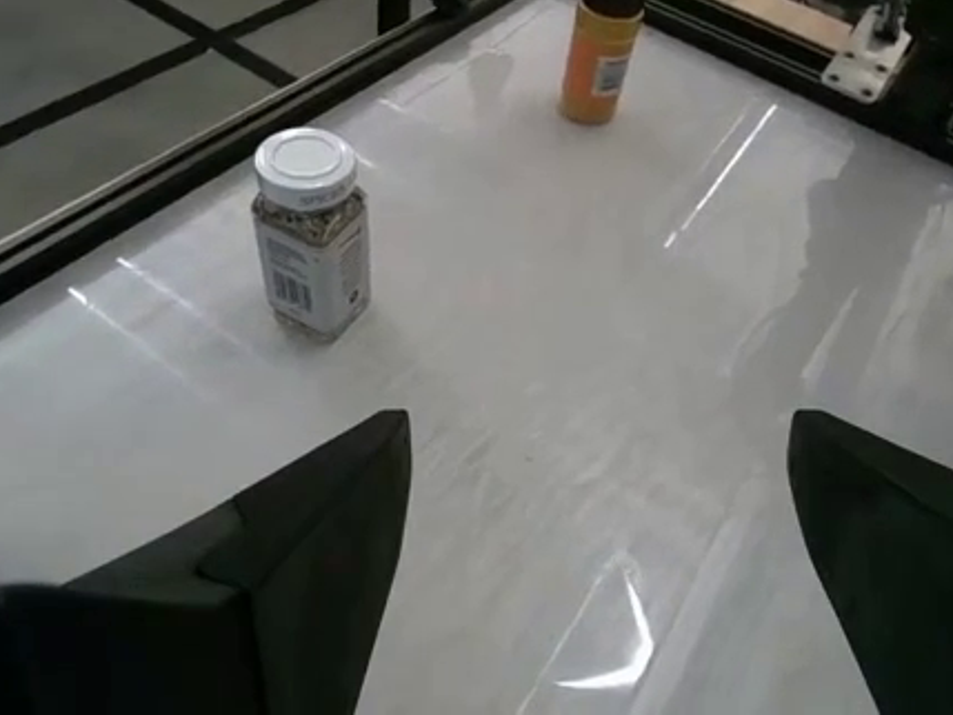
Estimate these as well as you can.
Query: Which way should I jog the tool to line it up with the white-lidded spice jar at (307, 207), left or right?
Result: left
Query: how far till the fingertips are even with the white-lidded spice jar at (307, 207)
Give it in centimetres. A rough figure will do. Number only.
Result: 23
